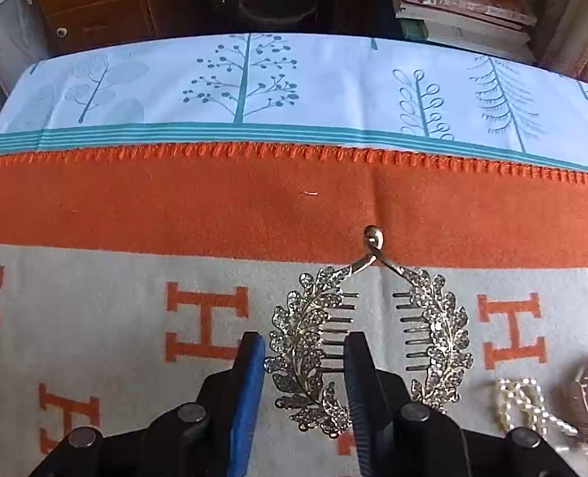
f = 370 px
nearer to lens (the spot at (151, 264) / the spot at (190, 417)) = The spot at (190, 417).
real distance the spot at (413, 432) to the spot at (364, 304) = 0.125 metres.
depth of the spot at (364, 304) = 0.191 metres.
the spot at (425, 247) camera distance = 0.203 metres.
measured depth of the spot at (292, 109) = 0.242 metres.
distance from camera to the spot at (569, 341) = 0.179 metres.
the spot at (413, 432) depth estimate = 0.067 metres.
